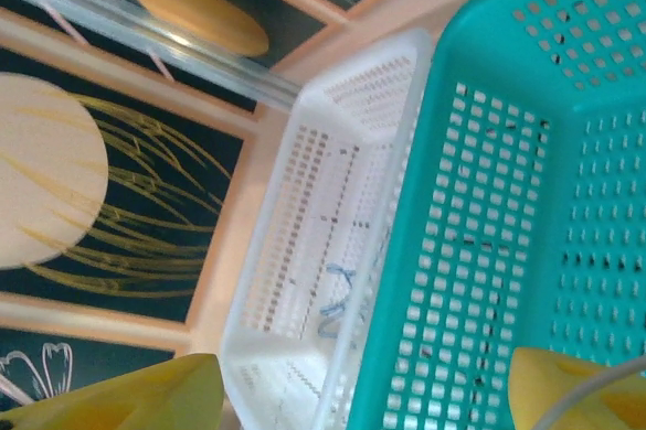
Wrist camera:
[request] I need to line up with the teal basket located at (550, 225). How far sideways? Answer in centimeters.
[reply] 12.8 cm right
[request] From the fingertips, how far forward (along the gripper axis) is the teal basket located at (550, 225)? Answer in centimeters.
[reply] about 18.6 cm
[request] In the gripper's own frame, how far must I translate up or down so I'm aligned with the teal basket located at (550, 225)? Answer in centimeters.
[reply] 6.3 cm down
